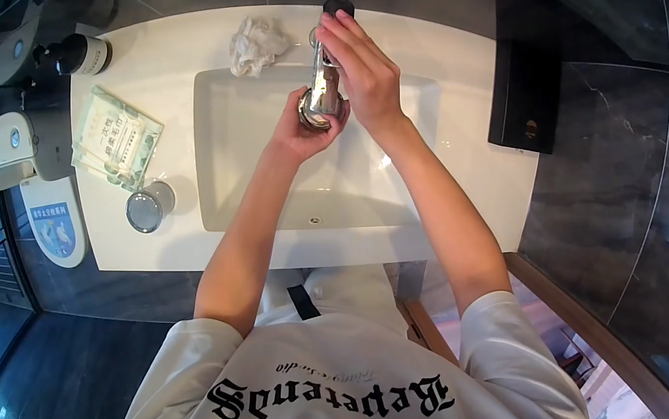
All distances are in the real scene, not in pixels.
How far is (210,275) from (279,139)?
0.221m

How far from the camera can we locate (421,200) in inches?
15.22

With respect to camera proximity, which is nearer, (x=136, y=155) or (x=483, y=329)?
(x=483, y=329)

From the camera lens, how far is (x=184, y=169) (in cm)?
51.9

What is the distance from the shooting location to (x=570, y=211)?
522mm

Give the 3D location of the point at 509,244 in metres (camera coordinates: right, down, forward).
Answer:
(0.480, 0.091, 0.712)

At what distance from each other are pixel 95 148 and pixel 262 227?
434mm

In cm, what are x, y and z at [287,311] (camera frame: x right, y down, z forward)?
(-8.7, 18.3, 51.3)

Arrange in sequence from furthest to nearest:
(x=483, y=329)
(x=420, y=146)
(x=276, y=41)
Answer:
(x=276, y=41) > (x=420, y=146) > (x=483, y=329)

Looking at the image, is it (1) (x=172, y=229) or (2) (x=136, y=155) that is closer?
(2) (x=136, y=155)

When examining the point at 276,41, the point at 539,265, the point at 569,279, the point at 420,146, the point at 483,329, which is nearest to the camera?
the point at 483,329

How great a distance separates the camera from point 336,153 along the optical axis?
0.702 metres

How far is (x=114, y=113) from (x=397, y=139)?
53.1cm

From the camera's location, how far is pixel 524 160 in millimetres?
627

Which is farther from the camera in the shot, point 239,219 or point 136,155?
point 136,155

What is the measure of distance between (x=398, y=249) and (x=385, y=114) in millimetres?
362

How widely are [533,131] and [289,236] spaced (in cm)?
59.2

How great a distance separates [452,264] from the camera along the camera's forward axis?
369 mm

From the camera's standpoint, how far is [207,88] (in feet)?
1.719

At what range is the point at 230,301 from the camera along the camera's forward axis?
1.131ft

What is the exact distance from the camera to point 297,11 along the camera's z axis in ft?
1.493

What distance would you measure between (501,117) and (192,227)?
686 millimetres

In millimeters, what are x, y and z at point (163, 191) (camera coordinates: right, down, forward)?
(-333, -39, 508)
